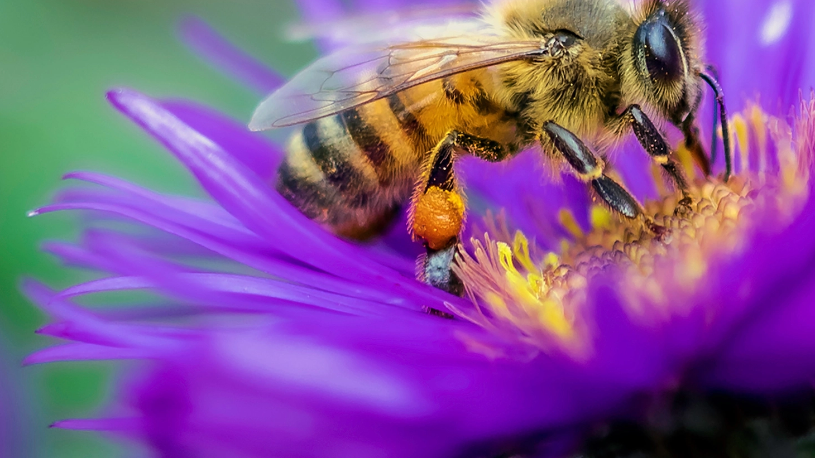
What distance separates the purple petal at (263, 201) from the camera (inches)? Number only.
Answer:
2.0
